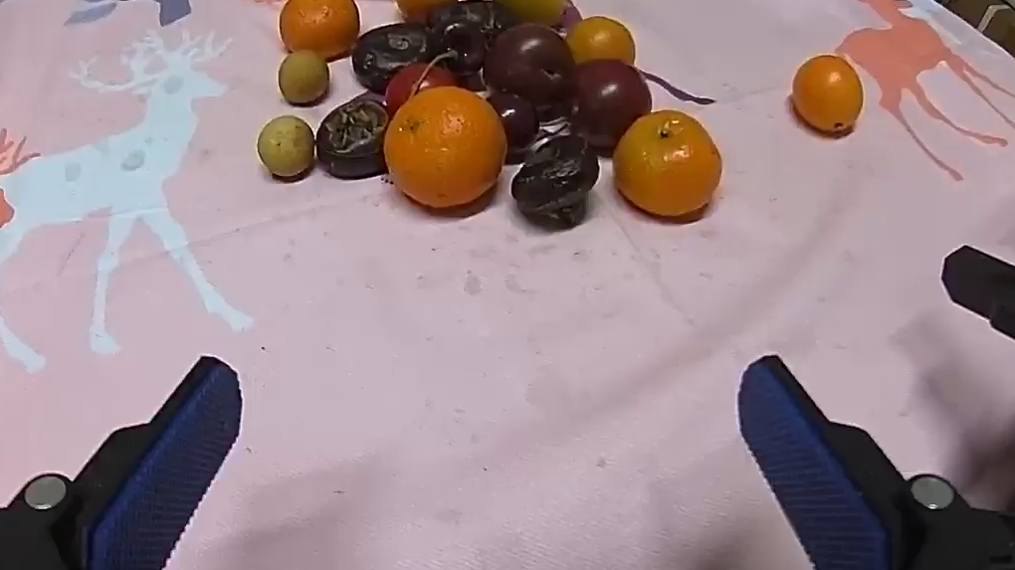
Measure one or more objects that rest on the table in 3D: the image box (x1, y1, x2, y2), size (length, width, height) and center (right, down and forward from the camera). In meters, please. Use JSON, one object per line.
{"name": "dark dried date", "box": [511, 132, 600, 229], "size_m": [0.030, 0.024, 0.024], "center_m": [0.018, -0.036, 0.224]}

